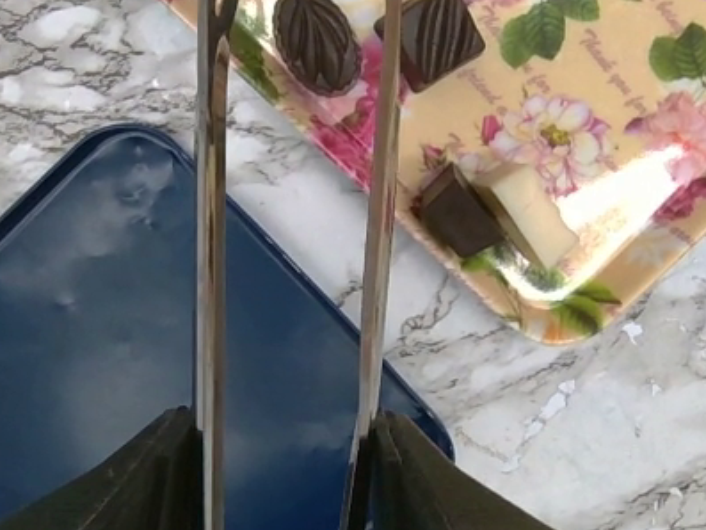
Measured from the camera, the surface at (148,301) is 253 mm away.
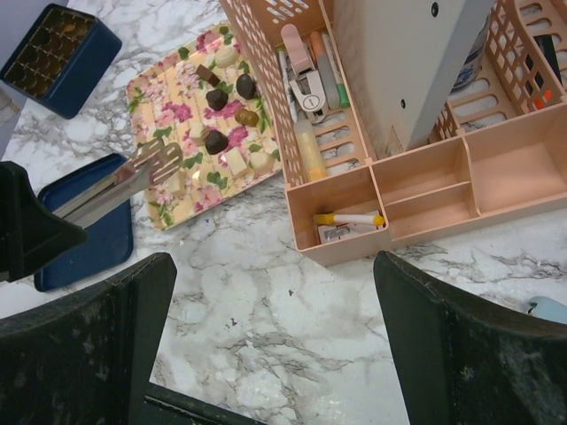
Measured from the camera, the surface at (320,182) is 329 mm away.
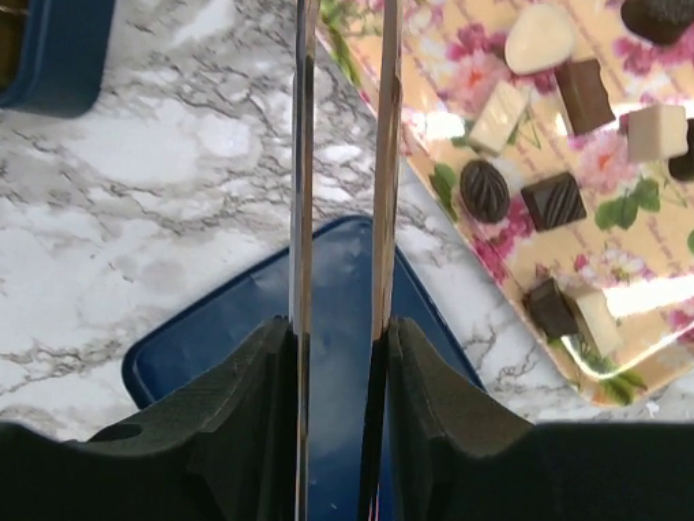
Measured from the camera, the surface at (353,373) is 319 mm away.
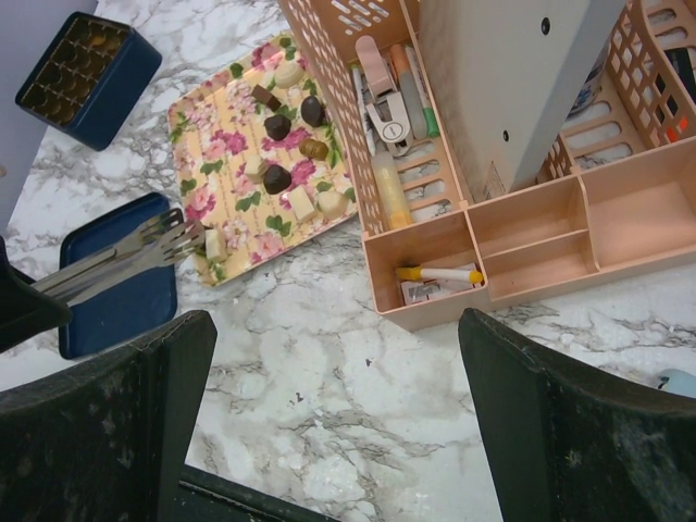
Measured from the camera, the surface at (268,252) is 476 mm away.
